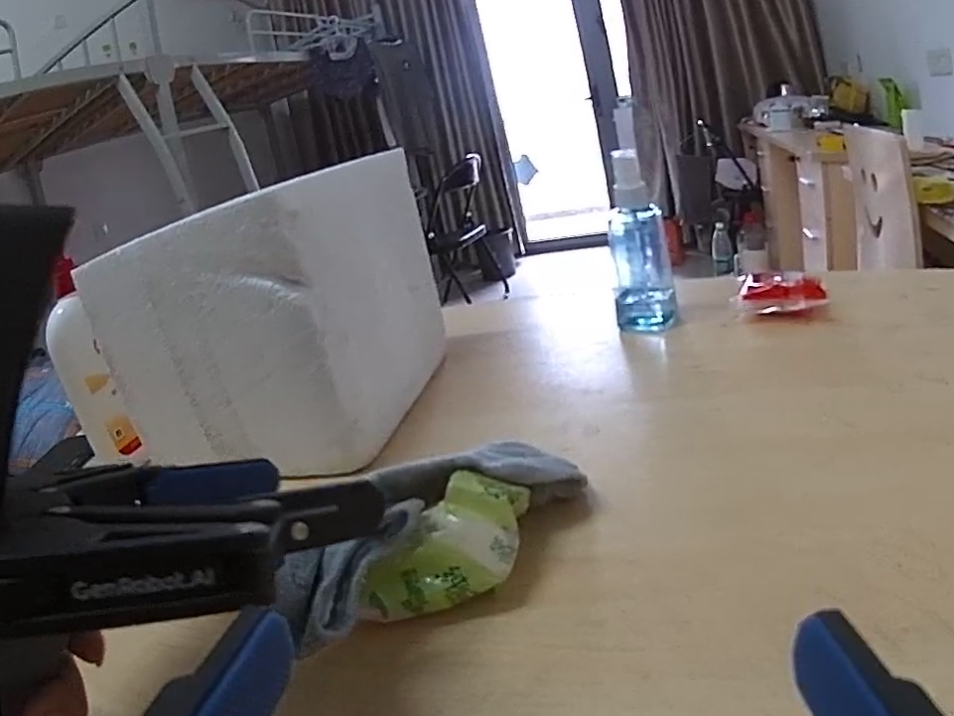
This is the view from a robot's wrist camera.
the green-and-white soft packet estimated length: 70mm
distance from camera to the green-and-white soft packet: 212mm
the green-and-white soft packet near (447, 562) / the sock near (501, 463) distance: 46mm
